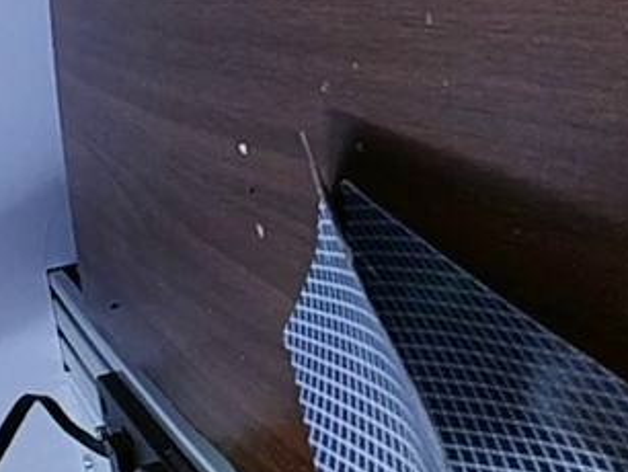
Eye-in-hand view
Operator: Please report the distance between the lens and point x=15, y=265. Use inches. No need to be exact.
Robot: Point x=15, y=265 lies at roughly 17 inches from the camera.
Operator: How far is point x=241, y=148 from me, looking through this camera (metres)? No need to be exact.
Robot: Point x=241, y=148 is at a depth of 0.19 metres.
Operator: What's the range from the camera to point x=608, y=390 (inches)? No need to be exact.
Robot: Measured from the camera, point x=608, y=390 is 4 inches away.
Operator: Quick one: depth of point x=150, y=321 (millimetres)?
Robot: The distance between the lens and point x=150, y=321 is 283 millimetres.
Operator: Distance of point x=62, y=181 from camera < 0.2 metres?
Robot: No
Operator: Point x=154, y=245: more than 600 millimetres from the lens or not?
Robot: No
